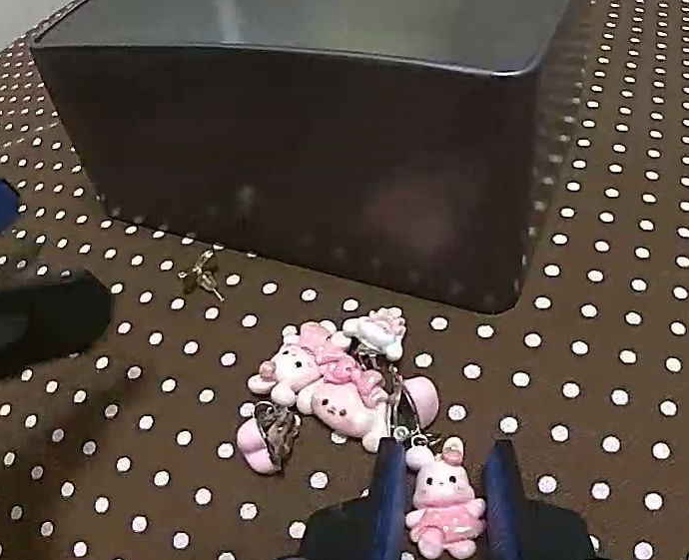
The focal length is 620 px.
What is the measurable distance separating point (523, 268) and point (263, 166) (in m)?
0.067

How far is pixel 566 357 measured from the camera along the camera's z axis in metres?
0.138

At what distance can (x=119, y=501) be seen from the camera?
131mm

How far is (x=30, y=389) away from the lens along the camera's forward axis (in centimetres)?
15.6

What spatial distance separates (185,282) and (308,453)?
6.4 centimetres

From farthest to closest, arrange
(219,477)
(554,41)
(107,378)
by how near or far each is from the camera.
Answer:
(107,378) > (219,477) > (554,41)

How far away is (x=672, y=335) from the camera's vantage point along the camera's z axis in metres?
0.136

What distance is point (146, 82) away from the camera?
140 mm

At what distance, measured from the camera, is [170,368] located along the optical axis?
15.4 centimetres

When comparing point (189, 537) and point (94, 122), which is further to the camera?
point (94, 122)

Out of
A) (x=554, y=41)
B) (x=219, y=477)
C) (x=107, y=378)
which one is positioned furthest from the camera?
(x=107, y=378)

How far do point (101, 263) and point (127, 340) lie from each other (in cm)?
3.5

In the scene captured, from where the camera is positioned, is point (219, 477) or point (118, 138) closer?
point (219, 477)

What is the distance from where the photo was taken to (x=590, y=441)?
12.3 centimetres

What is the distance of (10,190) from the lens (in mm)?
171

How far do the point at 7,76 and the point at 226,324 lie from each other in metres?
0.249

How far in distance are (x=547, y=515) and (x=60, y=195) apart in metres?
0.198

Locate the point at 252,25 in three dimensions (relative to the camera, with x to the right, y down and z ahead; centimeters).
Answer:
(-3.9, -9.9, 22.7)

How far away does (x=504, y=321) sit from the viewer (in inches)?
5.80

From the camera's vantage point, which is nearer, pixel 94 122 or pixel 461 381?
pixel 461 381

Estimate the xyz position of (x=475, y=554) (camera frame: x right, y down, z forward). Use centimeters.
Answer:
(2.5, 5.4, 11.2)

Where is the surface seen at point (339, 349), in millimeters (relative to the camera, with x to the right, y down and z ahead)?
(-1, 16, 143)

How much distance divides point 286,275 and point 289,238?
0.012 meters
